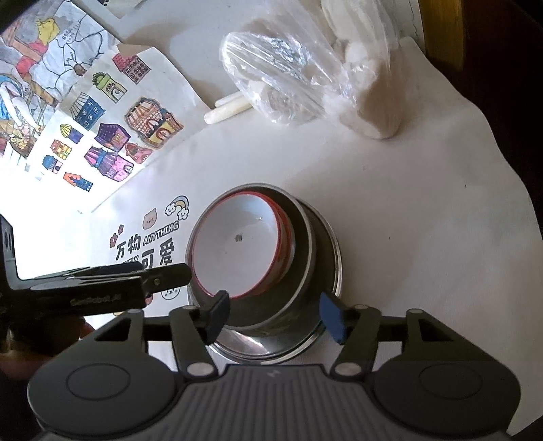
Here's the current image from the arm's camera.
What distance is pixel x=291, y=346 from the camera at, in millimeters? 189 mm
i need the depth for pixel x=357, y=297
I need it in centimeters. 20.7 cm
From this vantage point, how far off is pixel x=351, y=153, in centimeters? 25.0 cm
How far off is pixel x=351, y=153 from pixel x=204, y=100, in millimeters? 252 mm
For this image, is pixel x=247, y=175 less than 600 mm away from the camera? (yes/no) Yes
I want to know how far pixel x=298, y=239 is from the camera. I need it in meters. 0.181 m
